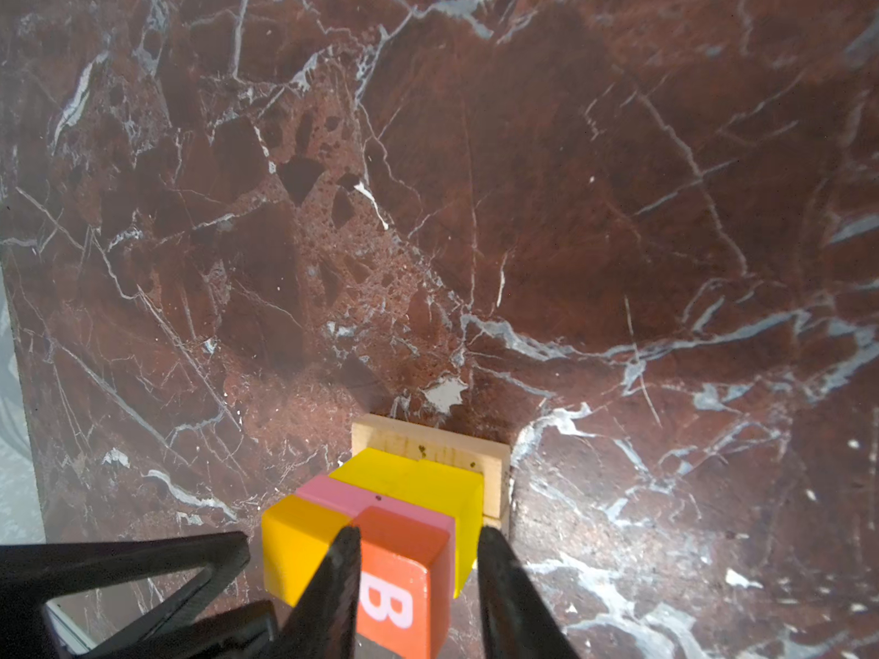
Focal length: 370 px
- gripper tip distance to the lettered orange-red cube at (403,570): 13 millimeters.
